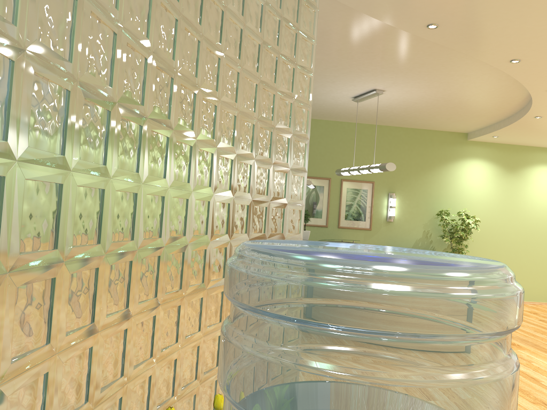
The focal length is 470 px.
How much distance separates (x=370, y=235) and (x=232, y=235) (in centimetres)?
780

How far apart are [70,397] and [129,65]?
861mm

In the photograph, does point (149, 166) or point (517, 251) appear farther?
point (517, 251)

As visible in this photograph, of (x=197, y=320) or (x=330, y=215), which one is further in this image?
(x=330, y=215)

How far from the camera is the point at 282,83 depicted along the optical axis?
2.60 m

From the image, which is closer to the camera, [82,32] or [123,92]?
[82,32]

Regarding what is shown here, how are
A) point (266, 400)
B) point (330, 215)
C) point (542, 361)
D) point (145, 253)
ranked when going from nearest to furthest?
point (266, 400) → point (145, 253) → point (542, 361) → point (330, 215)

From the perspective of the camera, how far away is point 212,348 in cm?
209

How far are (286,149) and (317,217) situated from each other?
6.96m

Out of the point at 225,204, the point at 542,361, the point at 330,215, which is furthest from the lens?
the point at 330,215

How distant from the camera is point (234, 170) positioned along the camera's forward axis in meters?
2.18

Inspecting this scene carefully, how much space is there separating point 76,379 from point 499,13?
4.23m

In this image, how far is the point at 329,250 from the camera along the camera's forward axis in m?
0.47

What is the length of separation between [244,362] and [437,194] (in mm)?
10029

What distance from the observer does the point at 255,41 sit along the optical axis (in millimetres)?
2304

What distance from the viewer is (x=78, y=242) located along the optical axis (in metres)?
1.10

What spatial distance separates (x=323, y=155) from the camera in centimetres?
959

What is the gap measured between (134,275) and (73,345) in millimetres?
337

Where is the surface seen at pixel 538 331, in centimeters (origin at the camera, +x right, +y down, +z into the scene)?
(410, 196, 732)

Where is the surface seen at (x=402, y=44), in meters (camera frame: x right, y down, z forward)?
(1.43, -1.77, 5.23)

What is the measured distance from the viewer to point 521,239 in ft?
32.9

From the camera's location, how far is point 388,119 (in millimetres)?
9114

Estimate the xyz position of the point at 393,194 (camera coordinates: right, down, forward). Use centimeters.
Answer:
(246, -22, 970)
